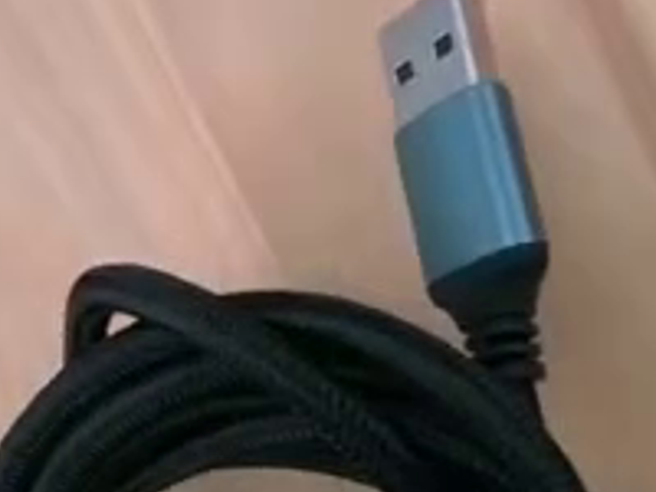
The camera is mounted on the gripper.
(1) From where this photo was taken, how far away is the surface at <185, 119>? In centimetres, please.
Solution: 15.1 centimetres
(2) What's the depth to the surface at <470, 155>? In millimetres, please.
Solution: 109 millimetres
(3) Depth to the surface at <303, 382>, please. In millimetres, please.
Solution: 97 millimetres
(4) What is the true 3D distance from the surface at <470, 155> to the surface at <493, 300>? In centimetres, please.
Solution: 1.5 centimetres
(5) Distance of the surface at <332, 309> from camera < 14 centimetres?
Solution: Yep
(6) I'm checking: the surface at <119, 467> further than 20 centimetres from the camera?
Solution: Nope
